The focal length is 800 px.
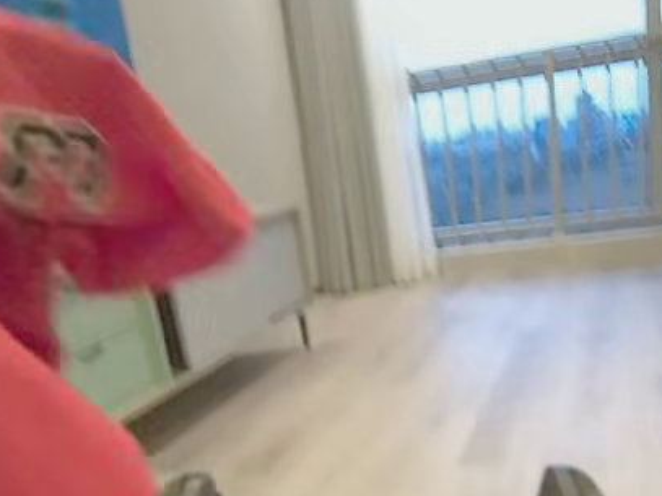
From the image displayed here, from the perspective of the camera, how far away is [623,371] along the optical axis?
212.2 centimetres

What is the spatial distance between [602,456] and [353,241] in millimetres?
2563

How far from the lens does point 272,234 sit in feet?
8.604

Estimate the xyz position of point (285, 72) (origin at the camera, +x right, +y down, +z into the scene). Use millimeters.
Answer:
(-206, -808, 4016)

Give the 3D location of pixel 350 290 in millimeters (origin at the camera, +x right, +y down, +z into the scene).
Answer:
(103, 225, 4076)

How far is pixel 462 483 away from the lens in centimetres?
155.3

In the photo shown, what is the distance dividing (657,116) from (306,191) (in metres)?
1.712

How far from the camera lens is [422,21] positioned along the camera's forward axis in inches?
162.67

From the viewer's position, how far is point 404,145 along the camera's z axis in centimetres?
402.7

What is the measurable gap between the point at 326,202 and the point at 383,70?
67.0 cm

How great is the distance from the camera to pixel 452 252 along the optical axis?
412.8 centimetres

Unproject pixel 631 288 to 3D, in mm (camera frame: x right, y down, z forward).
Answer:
(1178, 165, 3130)

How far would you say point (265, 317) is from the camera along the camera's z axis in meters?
2.570

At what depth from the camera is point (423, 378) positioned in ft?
7.675

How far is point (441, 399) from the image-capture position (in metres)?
2.122
